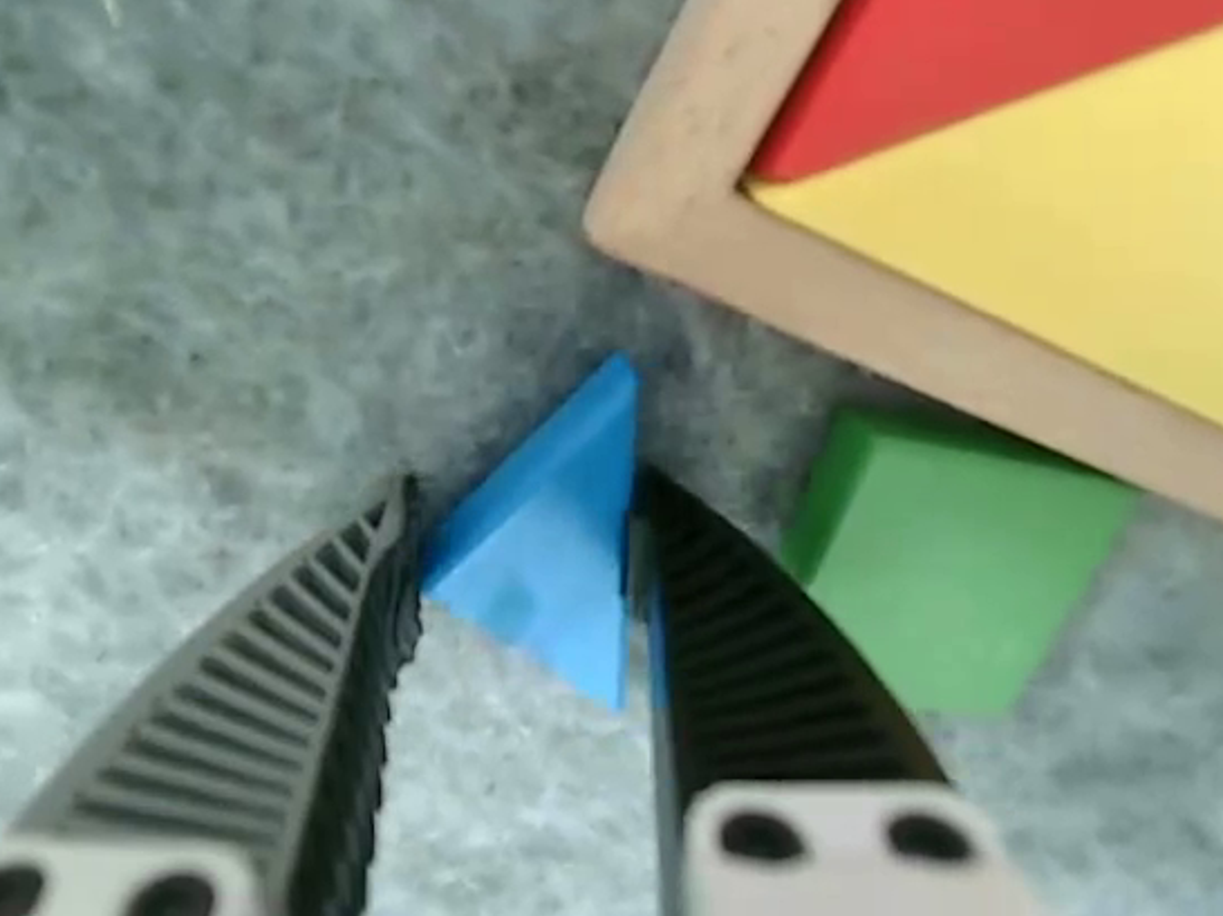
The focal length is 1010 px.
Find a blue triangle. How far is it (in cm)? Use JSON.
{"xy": [552, 531], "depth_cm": 11.1}
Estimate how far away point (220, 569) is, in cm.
11.9
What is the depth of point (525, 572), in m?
0.11
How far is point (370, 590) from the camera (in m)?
0.10
